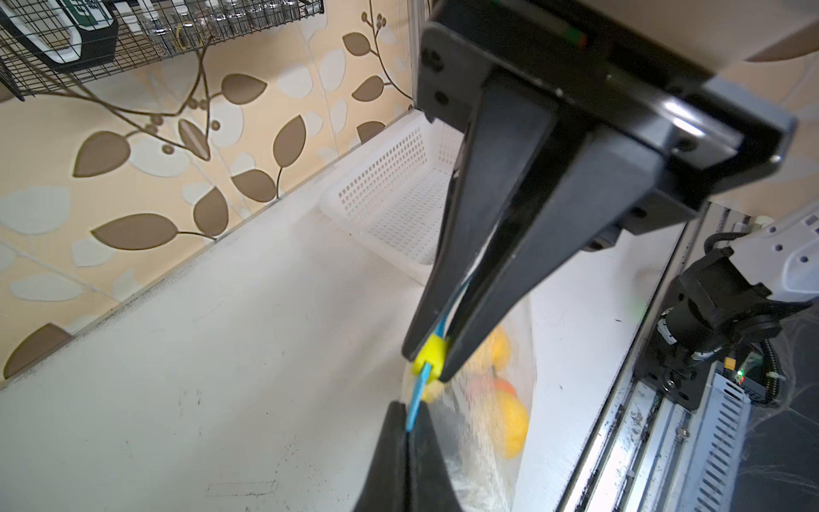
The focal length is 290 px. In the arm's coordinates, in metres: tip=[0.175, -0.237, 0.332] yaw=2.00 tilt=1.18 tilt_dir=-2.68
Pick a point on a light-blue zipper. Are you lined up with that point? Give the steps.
Light-blue zipper: pixel (416, 399)
Spot straight below the gripper: (423, 491)
Gap right in the picture: about 0.004 m
Gap up in the picture: about 0.001 m
Picture right, in the arm's axes = (cos(yaw), sin(yaw)) = (cos(2.00), sin(2.00)) = (-0.416, 0.909)
Picture up, in the arm's axes = (-sin(yaw), cos(yaw)) = (-0.909, -0.416)
Move = gap right * picture right + gap up * picture up = 0.004 * (-0.416, 0.909) + 0.001 * (-0.909, -0.416) = (-0.003, 0.003) m
New position = tip + move = (0.175, -0.237) + (-0.003, 0.003) = (0.172, -0.234) m
Length of the move = sqrt((-0.003)^2 + 0.003^2) = 0.004 m
Lined up (within 0.02 m)? 0.004 < 0.02, so yes
